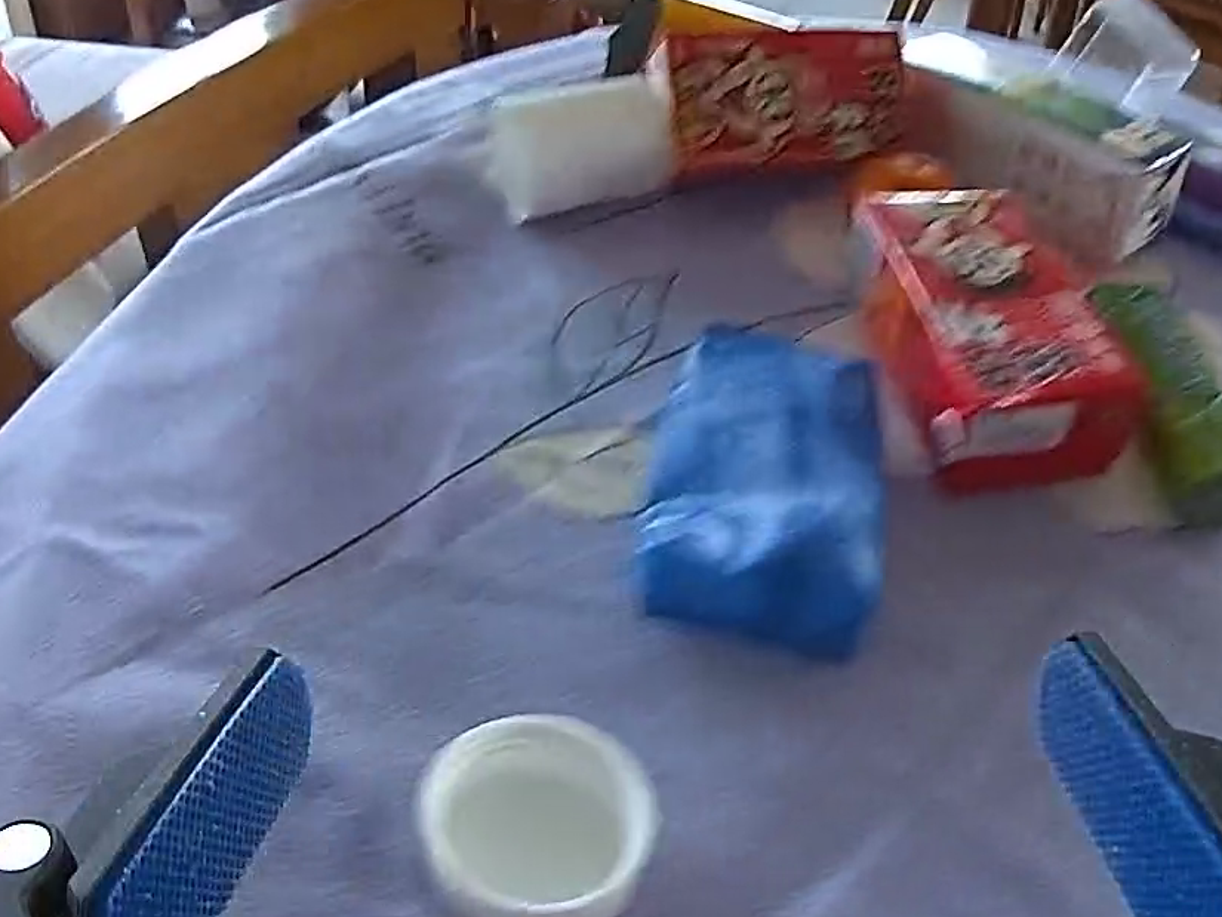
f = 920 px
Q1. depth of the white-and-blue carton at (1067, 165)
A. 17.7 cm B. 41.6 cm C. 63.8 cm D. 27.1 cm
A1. D.

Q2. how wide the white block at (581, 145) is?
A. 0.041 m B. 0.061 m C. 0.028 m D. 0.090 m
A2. A.

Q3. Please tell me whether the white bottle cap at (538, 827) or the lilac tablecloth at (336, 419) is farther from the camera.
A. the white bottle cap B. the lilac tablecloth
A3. B.

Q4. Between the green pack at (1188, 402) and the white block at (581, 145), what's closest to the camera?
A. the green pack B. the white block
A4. A.

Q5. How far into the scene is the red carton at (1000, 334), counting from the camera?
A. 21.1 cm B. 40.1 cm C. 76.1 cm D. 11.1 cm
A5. A.

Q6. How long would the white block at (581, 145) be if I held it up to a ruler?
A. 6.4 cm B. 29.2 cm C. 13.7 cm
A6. A.

